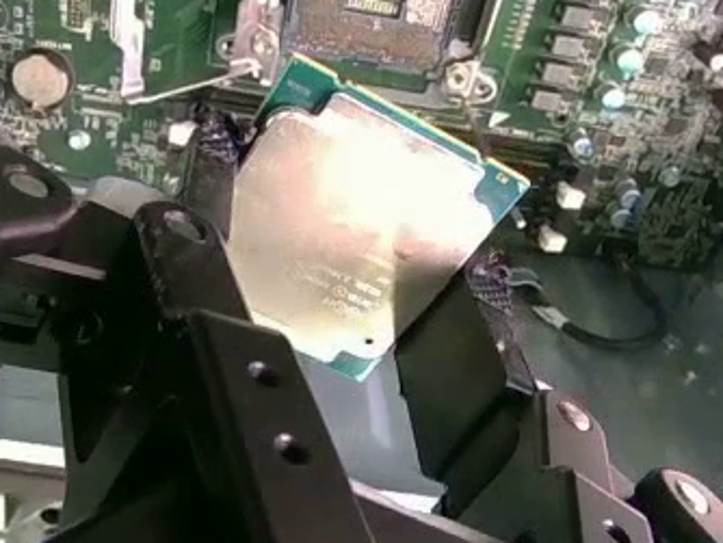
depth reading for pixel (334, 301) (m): 0.154
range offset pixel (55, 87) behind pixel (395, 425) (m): 0.040
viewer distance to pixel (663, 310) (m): 0.338
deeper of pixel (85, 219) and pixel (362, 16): pixel (362, 16)
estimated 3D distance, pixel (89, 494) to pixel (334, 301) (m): 0.066
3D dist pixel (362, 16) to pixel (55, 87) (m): 0.114
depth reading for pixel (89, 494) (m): 0.098
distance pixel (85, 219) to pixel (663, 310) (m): 0.272
